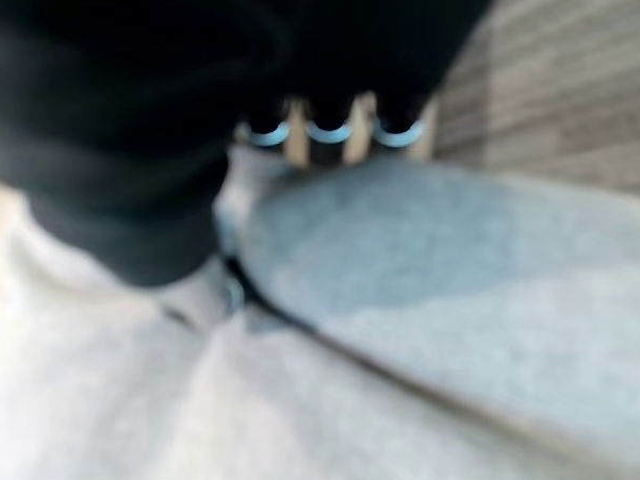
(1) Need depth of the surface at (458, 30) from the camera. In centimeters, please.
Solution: 6.9 cm
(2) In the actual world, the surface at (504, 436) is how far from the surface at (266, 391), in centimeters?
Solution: 6.4 cm
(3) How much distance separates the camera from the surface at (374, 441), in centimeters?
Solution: 8.8 cm
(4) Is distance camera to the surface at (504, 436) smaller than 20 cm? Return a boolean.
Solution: true
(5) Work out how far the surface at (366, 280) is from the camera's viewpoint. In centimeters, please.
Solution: 9.6 cm
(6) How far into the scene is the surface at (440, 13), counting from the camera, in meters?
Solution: 0.065 m
